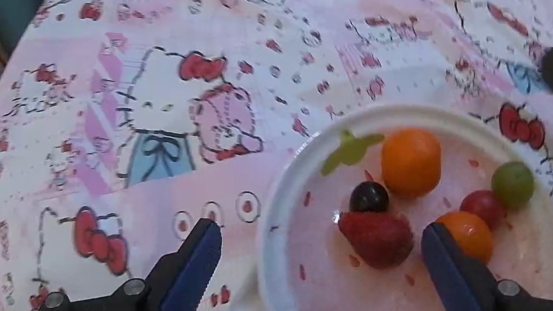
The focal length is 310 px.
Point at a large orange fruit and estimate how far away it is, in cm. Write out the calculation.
Position in the image: (411, 163)
Edge pixels: (410, 127), (410, 200)
Size in the image = 200 − 127 = 73 px
True size ≈ 4.5 cm
Distance from the camera = focal length × true size ÷ size in the image = 310 × 4.5 ÷ 73 = 19.1 cm
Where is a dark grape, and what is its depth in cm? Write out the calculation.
Position in the image: (368, 198)
Edge pixels: (350, 196), (389, 196)
Size in the image = 389 − 350 = 39 px
True size ≈ 2.4 cm
Distance from the camera = focal length × true size ÷ size in the image = 310 × 2.4 ÷ 39 = 19.1 cm
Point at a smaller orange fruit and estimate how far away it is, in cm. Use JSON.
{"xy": [468, 234], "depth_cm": 15.0}
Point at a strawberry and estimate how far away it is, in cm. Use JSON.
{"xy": [376, 240], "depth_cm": 15.8}
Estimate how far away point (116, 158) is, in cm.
18.1
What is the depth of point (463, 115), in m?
0.208
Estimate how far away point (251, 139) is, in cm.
19.7
